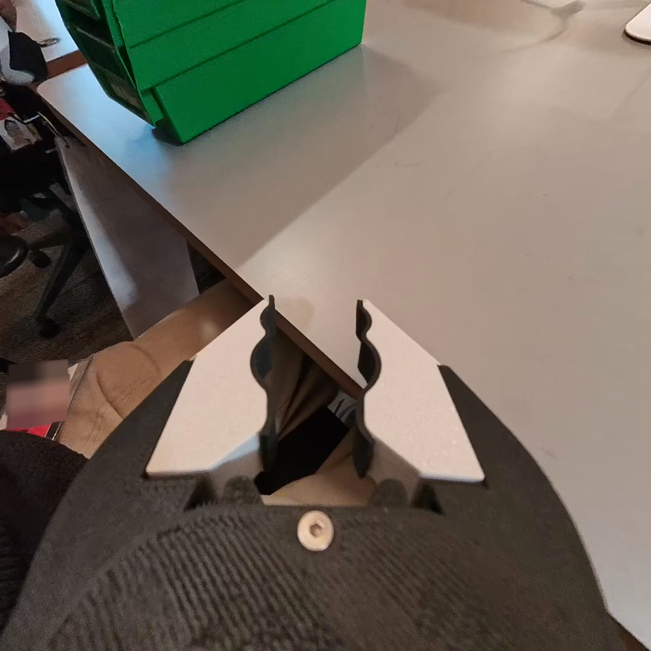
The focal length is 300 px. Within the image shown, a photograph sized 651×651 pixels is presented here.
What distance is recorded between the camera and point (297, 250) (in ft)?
0.700

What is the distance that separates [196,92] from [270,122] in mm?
69

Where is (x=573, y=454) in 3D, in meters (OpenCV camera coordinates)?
(0.115, 0.060, 0.140)

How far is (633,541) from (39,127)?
115.8 centimetres

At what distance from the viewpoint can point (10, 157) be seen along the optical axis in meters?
0.705

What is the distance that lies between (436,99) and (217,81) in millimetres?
211

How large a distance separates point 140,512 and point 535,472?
0.080 meters

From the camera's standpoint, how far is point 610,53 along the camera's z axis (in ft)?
1.002

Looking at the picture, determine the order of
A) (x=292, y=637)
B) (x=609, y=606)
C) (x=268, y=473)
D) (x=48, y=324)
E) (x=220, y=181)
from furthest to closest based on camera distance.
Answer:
(x=48, y=324) → (x=268, y=473) → (x=220, y=181) → (x=609, y=606) → (x=292, y=637)

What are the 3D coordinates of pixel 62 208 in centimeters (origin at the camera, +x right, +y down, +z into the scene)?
(-84.2, -37.5, 92.2)

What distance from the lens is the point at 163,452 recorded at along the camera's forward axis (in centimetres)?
6.5

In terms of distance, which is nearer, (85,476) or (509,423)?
(85,476)

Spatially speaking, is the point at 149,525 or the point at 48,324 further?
the point at 48,324

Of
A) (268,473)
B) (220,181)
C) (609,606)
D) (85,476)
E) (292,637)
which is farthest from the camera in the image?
(268,473)

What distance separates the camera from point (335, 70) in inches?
13.28

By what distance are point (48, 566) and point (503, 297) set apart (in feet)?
0.695

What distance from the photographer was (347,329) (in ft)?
0.591

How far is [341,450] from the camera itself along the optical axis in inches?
10.98

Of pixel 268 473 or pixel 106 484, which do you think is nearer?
pixel 106 484

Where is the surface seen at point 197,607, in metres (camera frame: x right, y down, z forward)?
(-0.018, 0.040, 0.041)

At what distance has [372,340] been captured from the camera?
103 millimetres

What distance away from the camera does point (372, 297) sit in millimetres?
189

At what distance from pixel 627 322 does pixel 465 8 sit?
0.461 meters
